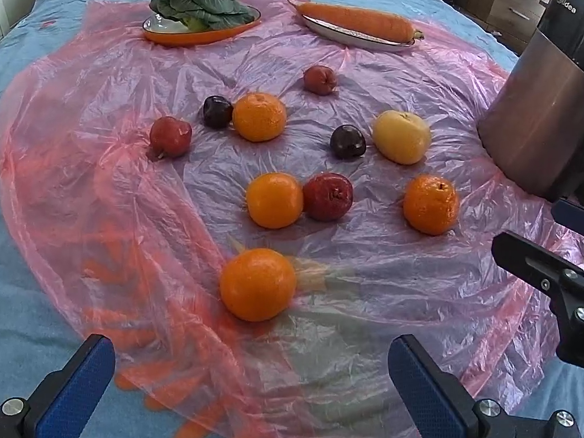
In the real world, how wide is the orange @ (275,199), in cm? 3.8 centimetres.
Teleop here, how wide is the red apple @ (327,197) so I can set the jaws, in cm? 3.4 centimetres.
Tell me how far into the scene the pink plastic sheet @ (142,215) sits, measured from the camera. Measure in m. 0.198 metres.
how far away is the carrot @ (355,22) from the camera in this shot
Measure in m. 0.382 metres.
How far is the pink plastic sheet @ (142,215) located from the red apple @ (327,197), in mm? 120 millimetres.
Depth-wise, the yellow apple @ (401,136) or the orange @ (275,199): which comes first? The orange.
